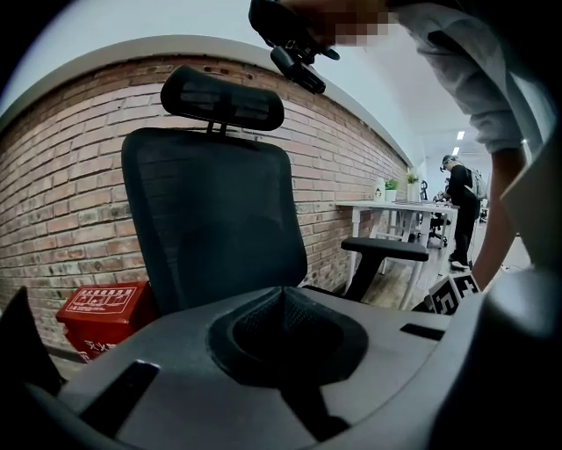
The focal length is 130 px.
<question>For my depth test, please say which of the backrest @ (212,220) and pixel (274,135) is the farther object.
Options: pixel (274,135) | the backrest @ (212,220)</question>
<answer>pixel (274,135)</answer>
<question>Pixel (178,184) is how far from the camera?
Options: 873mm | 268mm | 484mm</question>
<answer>268mm</answer>
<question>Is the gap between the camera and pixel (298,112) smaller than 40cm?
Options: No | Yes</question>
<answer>No</answer>
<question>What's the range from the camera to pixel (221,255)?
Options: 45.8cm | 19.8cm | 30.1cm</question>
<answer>30.1cm</answer>
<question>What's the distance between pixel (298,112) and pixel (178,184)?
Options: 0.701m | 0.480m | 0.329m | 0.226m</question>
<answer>0.701m</answer>
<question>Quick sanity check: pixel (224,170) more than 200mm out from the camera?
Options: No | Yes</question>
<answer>Yes</answer>
